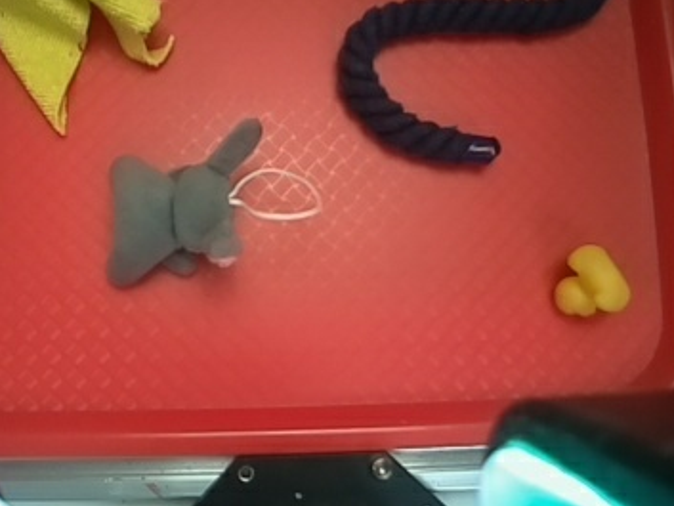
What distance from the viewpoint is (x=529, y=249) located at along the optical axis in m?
0.305

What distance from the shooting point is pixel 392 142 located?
301 mm

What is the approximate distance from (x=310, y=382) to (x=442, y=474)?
73 millimetres

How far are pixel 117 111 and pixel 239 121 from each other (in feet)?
0.194

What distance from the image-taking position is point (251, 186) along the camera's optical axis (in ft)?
0.969

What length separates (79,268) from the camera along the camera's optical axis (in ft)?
0.930

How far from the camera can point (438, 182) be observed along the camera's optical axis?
0.305m

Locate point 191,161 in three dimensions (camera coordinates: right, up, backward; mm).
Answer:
(-68, 44, -294)

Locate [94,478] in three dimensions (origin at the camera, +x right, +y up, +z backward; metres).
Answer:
(-0.113, -0.106, -0.281)

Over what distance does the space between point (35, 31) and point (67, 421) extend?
185mm

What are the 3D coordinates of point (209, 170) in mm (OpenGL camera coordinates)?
(-58, 38, -287)

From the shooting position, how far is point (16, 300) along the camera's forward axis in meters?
0.277

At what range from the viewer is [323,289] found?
29.4 cm

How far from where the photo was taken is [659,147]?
0.313m

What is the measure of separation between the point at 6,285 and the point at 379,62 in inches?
8.12

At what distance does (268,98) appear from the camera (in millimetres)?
302

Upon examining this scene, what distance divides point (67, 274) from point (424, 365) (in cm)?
17.1

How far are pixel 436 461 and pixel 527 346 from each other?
0.068m
